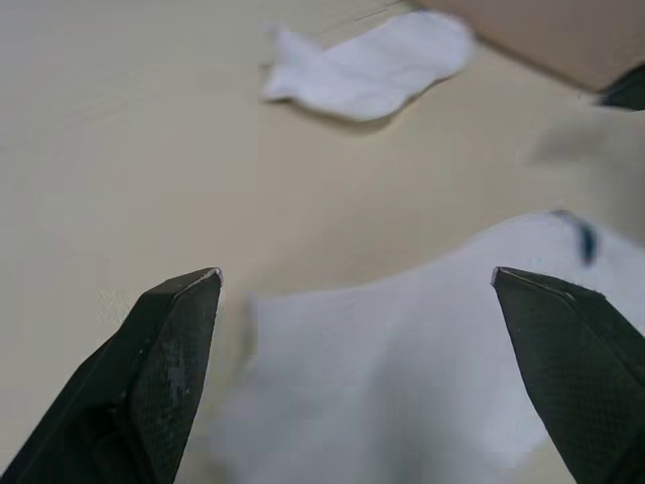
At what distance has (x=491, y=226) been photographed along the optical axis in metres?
0.211

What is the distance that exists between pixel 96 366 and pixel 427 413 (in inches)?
4.64

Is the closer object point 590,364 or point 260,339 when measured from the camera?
point 590,364

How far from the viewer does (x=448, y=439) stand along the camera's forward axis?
0.137m

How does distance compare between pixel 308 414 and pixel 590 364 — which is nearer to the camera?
pixel 590 364

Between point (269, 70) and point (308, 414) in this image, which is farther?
point (269, 70)

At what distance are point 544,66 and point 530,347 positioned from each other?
33.0 centimetres

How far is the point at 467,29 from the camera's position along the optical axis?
1.166 ft

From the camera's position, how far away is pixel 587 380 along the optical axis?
67mm

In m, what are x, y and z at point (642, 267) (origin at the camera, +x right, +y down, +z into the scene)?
(0.169, 0.015, 0.206)

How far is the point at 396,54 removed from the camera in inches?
13.07

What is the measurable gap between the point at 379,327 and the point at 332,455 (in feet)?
0.172

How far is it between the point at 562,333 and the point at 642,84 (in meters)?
0.213

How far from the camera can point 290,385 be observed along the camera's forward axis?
0.143 m

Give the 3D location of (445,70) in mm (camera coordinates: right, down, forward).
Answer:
(103, -141, 329)

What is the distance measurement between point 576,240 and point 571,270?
0.025 meters

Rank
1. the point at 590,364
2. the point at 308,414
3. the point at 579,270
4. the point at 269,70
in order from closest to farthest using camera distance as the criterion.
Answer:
the point at 590,364
the point at 308,414
the point at 579,270
the point at 269,70

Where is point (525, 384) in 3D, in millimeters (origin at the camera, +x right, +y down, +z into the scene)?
(45, 32, 87)

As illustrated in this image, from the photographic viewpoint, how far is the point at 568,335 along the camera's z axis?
7.2 cm

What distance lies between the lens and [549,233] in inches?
8.36

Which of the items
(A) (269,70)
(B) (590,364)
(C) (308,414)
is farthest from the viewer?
(A) (269,70)

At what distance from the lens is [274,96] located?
26.0cm

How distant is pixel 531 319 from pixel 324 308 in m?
0.093
